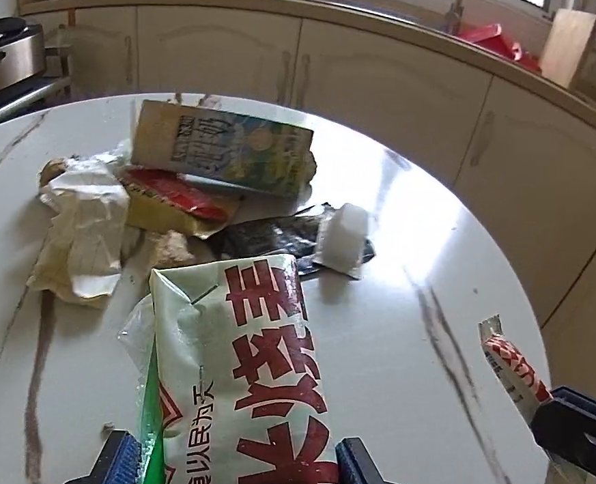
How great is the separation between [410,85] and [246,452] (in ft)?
3.242

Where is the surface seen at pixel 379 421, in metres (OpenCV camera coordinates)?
(0.043, 0.088, 0.205)

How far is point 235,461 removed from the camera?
0.331 ft

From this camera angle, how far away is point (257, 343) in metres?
0.125

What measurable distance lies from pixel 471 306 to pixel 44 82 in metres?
1.077

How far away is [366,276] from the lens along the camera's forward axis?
29.7 centimetres

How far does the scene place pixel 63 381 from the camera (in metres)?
0.189

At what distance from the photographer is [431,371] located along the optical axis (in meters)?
0.240

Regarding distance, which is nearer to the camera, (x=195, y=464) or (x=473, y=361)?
(x=195, y=464)

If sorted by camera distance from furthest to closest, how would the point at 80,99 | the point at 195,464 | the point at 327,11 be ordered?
the point at 80,99 → the point at 327,11 → the point at 195,464

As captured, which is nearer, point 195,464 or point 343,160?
point 195,464

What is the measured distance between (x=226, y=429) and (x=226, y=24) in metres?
1.059

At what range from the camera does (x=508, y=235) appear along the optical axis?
3.510 ft

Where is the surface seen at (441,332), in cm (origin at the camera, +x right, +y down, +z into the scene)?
(9.3, 5.4, 26.8)

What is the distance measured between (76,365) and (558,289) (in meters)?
1.243

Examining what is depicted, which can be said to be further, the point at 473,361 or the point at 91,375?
the point at 473,361

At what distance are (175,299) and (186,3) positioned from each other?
3.469 ft

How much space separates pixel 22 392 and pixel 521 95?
1.047 m

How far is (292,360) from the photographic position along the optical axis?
12.0 centimetres

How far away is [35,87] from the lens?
89.5 cm

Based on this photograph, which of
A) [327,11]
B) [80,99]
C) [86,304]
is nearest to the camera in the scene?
[86,304]

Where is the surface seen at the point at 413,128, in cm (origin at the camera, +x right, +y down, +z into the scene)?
(27.8, -28.0, 100.6)

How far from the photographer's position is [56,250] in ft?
0.728
